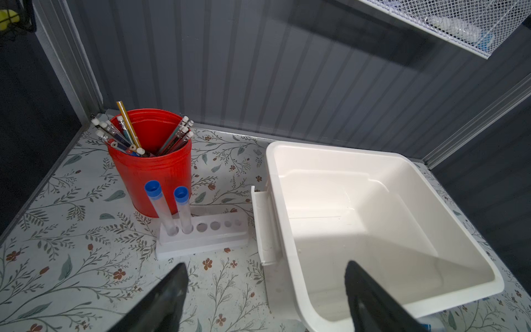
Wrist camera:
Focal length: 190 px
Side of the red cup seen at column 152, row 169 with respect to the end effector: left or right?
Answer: Left, as far as I can tell.
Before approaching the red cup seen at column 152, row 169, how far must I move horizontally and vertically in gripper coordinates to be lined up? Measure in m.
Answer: It's 0.152 m left and 0.030 m down in the gripper's frame.
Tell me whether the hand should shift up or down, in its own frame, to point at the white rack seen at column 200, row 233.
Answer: Move the gripper down.
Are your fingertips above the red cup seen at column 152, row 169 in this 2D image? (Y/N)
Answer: N.
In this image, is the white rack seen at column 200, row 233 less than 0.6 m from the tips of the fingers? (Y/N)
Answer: Y
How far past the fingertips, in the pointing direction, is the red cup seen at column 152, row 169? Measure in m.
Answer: 0.166 m ahead.
